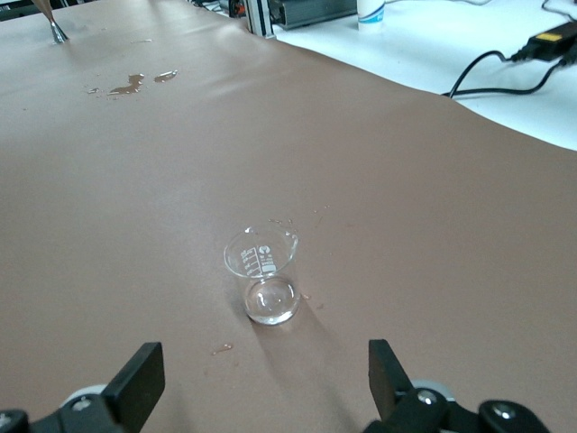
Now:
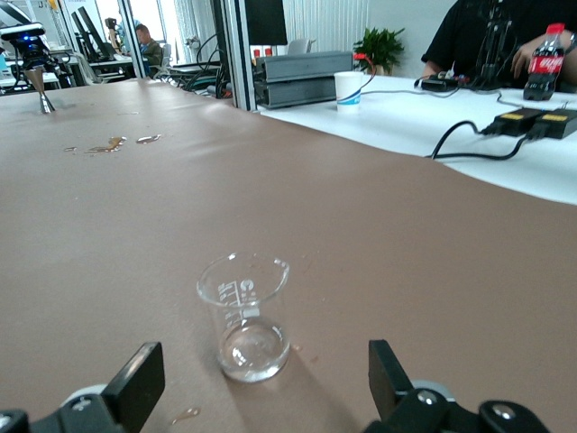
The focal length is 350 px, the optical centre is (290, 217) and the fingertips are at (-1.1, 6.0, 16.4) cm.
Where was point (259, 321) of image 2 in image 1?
[275, 276]
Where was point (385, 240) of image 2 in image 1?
[392, 194]
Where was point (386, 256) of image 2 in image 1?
[391, 211]
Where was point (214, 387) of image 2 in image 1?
[242, 328]
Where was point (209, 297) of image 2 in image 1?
[233, 266]
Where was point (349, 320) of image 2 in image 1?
[351, 274]
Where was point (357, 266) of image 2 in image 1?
[363, 222]
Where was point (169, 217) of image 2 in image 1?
[194, 170]
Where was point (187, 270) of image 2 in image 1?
[214, 225]
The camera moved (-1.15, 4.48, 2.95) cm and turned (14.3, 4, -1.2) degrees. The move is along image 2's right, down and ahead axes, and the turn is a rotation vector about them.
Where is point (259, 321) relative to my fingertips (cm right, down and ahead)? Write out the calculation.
Match in image 1: (275, 276)
Lens distortion: small
Without the rotation = (275, 276) rotated by (-14.3, -4, 1.2) degrees = (246, 372)
Parallax in y = 372 − 321 = 51 px
Pixels from centre = 372 − 217 = 155 px
Depth = (focal length × move down − pixels from centre × move ahead) ÷ parallax = (350 × 4.48 − 155 × 2.95) ÷ 51 = (1568 − 457.25) ÷ 51 = 1110.75 ÷ 51 = 21.8 cm
Right of the camera = (x − centre x) × depth ÷ focal length = (259 − 290) × 21.8 ÷ 350 = -1.9 cm
Down from the camera = (y − centre y) × depth ÷ focal length = (321 − 217) × 21.8 ÷ 350 = 6.5 cm
From the fingertips = (right, down, depth) − fingertips = (-1.9, 6.5, 21.8) − (-1.1, 6.0, 16.4) = (-0.8, 0.5, 5.4) cm
Between the fingers? no
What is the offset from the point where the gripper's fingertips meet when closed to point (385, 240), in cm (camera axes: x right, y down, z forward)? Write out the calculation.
Match in image 1: (392, 194)
Lens distortion: small
Without the rotation = (392, 194) rotated by (-14.3, -4, 1.2) degrees = (367, 284)
Parallax in y = 284 − 240 = 44 px
Pixels from centre = 284 − 217 = 67 px
Depth = (focal length × move down − pixels from centre × move ahead) ÷ parallax = (350 × 4.48 − 67 × 2.95) ÷ 44 = (1568 − 197.65) ÷ 44 = 1370.35 ÷ 44 = 31.1 cm
Right of the camera = (x − centre x) × depth ÷ focal length = (385 − 290) × 31.1 ÷ 350 = 8.4 cm
Down from the camera = (y − centre y) × depth ÷ focal length = (240 − 217) × 31.1 ÷ 350 = 2.0 cm
From the fingertips = (right, down, depth) − fingertips = (8.4, 2.0, 31.1) − (-1.1, 6.0, 16.4) = (9.5, -4.0, 14.7) cm
Between the fingers? no
